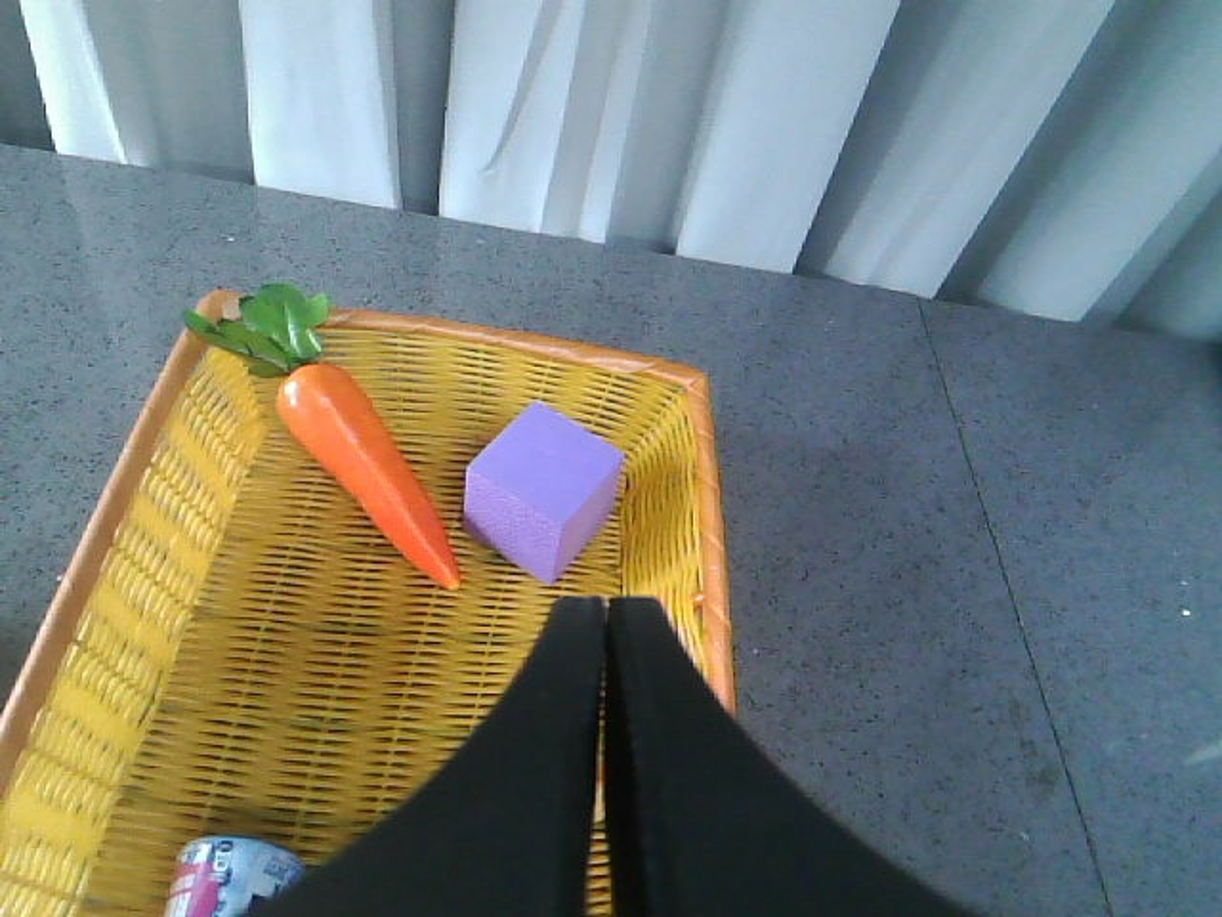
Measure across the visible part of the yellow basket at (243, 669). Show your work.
Actual span ≈ 29.6 cm
Edges: (42, 629), (725, 576)
Apparent span = √((725 - 42)² + (629 - 576)²) = 685 px
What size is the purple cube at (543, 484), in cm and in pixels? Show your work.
Actual span ≈ 8.0 cm
Edges: (498, 552), (581, 428)
Apparent span = √((581 - 498)² + (552 - 428)²) = 149 px
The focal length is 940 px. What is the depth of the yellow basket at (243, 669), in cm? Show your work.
Distance = focal length · actual span / apparent span = 940 · 29.6 / 685 = 40.6 cm
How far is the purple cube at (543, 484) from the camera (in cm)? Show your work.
Distance = focal length · actual span / apparent span = 940 · 8.0 / 149 = 50.5 cm
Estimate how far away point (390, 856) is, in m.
0.06
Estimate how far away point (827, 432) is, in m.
0.64
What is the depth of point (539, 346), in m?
0.54
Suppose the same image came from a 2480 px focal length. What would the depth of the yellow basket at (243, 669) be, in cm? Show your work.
Distance = focal length · actual span / apparent span = 2480 · 29.6 / 685 = 107.2 cm
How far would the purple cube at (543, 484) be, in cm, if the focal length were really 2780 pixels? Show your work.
Distance = focal length · actual span / apparent span = 2780 · 8.0 / 149 = 149.3 cm
